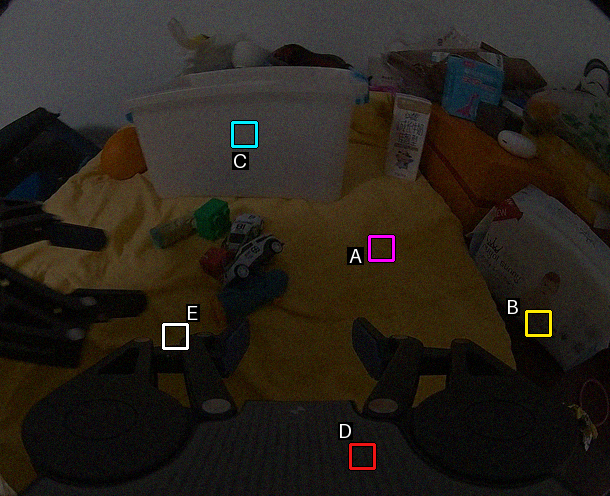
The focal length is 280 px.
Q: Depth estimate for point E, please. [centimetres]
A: 18.6 cm
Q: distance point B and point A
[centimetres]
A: 16.4 cm
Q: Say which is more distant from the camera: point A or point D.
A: point A
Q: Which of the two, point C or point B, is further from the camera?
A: point C
